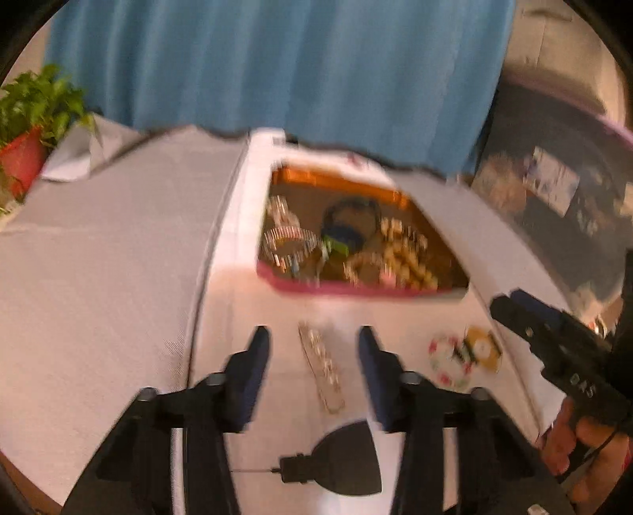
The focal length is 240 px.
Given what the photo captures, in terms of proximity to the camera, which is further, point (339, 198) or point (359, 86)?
point (359, 86)

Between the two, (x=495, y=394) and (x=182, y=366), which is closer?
(x=182, y=366)

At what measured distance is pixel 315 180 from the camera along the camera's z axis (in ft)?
1.294

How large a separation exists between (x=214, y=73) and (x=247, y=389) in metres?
0.601

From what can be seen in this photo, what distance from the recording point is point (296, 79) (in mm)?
436

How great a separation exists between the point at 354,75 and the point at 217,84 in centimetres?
30.3

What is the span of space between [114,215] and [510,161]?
87.8 cm

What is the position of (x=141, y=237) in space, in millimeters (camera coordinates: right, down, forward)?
(-193, -35, 221)

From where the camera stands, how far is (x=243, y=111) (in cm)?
44.6

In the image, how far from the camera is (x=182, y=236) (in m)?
0.235

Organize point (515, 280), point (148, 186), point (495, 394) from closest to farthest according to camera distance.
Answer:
1. point (495, 394)
2. point (148, 186)
3. point (515, 280)

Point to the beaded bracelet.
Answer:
[449, 363]

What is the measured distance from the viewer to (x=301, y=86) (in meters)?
0.436

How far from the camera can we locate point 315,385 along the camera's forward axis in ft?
0.512

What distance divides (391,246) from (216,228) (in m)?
0.209

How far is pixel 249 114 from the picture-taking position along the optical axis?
464 mm

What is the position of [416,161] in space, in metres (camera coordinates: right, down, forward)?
(0.255, -0.268, 0.527)

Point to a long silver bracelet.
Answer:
(323,370)

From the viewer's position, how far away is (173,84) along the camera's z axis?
14.66 inches
